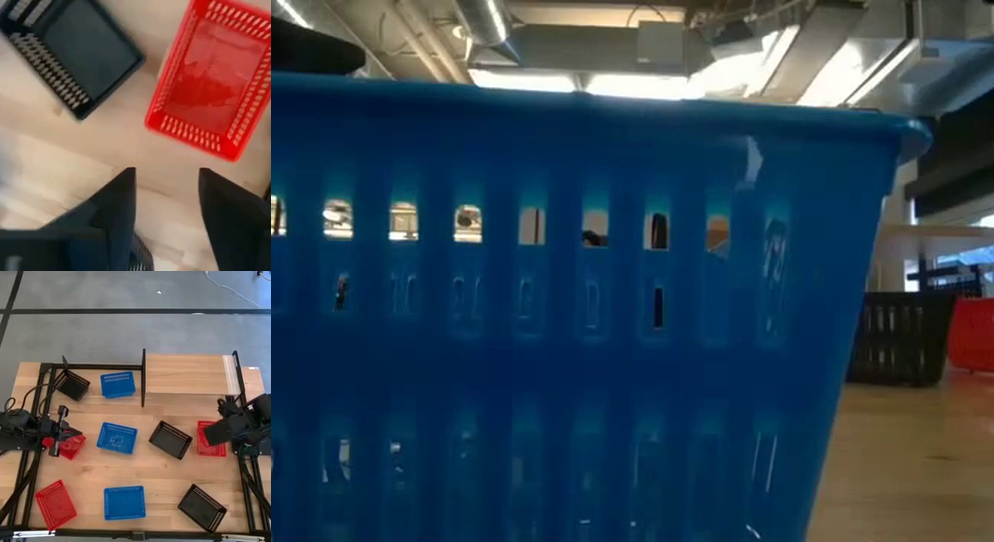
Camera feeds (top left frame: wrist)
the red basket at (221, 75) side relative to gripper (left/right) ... Right
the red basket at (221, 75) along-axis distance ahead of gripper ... 21.3 cm
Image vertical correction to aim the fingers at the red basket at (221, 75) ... Up
